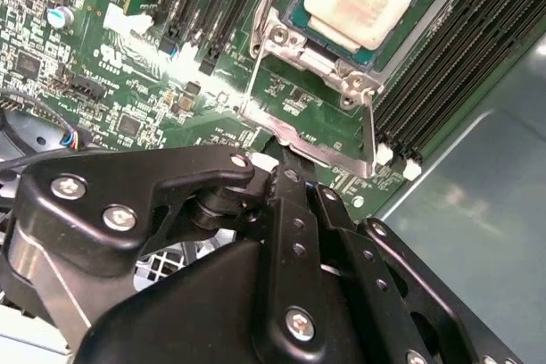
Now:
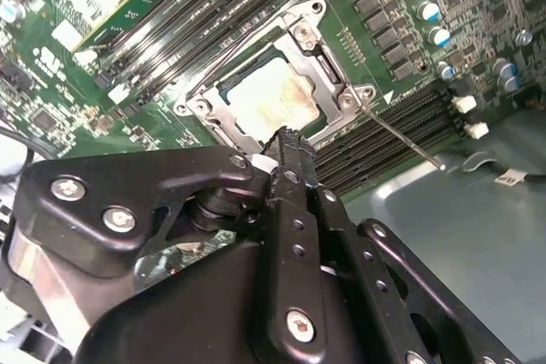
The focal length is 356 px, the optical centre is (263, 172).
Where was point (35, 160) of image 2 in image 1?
hidden
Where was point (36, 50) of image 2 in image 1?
[95, 51]
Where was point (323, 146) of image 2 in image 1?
[440, 24]
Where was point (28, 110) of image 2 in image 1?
[110, 121]
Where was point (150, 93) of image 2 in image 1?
[219, 43]
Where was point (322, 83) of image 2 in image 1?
out of view
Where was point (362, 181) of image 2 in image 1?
[508, 49]
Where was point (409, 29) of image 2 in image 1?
out of view
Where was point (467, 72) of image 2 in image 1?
out of view
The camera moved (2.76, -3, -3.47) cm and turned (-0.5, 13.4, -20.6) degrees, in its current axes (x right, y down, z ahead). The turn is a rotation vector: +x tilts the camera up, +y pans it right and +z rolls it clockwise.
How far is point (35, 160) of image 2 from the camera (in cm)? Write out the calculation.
Match in image 1: hidden, so can't triangulate
Depth by eye ≈ 24.1 cm
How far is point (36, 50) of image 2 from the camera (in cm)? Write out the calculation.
Match in image 1: (95, 51)
Lens distortion: small
Corrected for the turn = (95, 51) rotated by (0.5, -13.4, 20.6) degrees = (45, -44)
Shift in y = -44 - 50 = -94 px
Pixels from centre = -44 - 172 = -216 px
Depth = (focal length * move down - pixels from centre * move ahead) / shift = (356 * (-3) - (-216) * (-3.47)) / (-94) = (-1068 - 749.52) / (-94) = -1817.52 / (-94) = 19.3 cm
